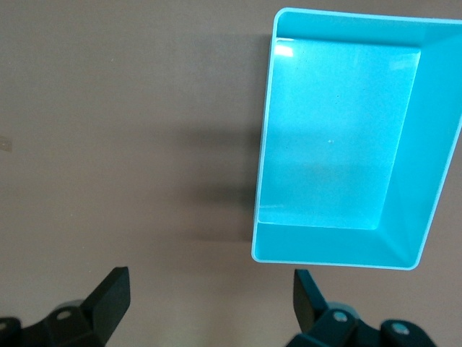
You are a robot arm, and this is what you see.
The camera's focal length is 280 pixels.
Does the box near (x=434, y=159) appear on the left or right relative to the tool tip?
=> right
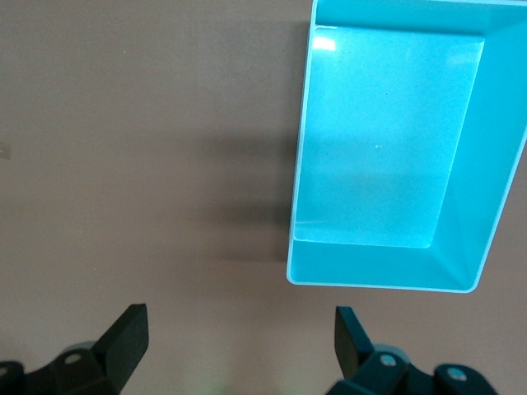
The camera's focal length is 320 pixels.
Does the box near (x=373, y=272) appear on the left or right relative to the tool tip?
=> right
